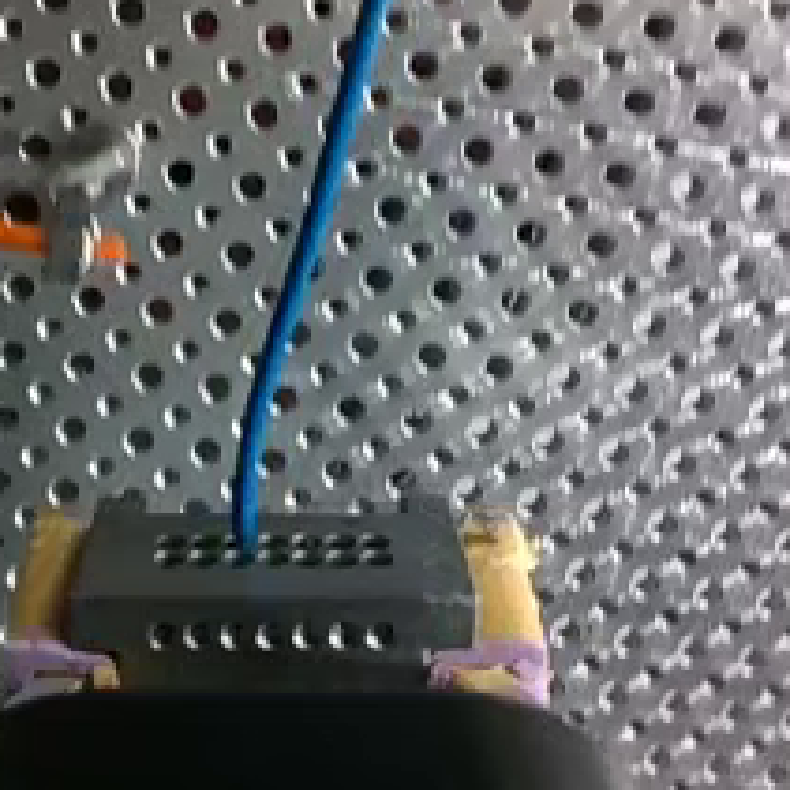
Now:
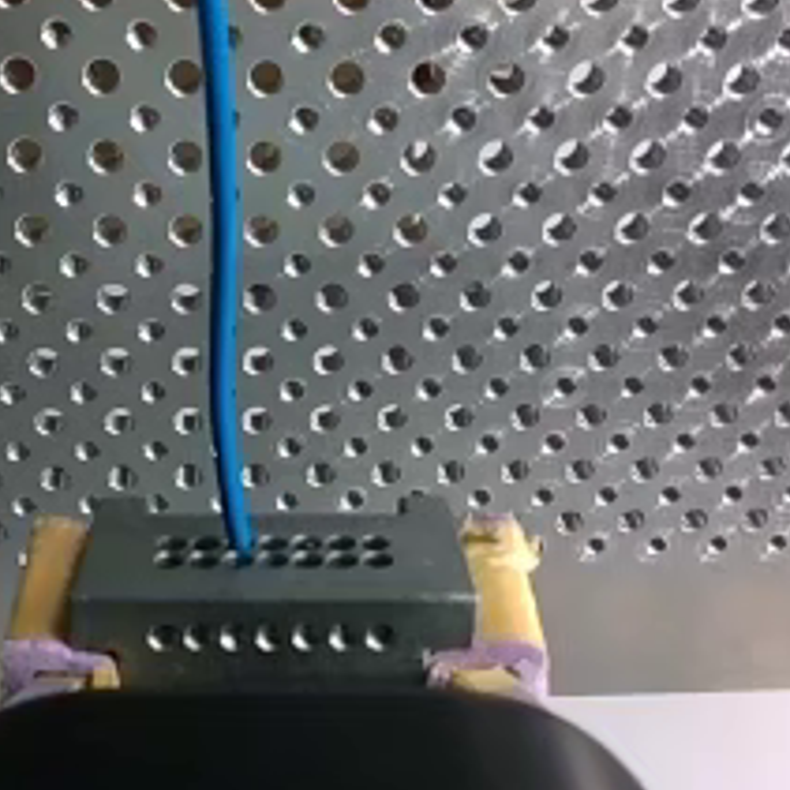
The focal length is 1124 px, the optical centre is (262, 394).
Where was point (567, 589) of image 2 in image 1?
out of view
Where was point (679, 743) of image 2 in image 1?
out of view
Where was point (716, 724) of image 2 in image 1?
out of view
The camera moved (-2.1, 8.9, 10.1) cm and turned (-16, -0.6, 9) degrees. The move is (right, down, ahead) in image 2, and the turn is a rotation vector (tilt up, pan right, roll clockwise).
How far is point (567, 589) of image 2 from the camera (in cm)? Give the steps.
In image 1: out of view, so can't triangulate
Estimated depth ≈ 36.9 cm
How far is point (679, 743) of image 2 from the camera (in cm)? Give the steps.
In image 1: out of view, so can't triangulate
Estimated depth ≈ 40.8 cm
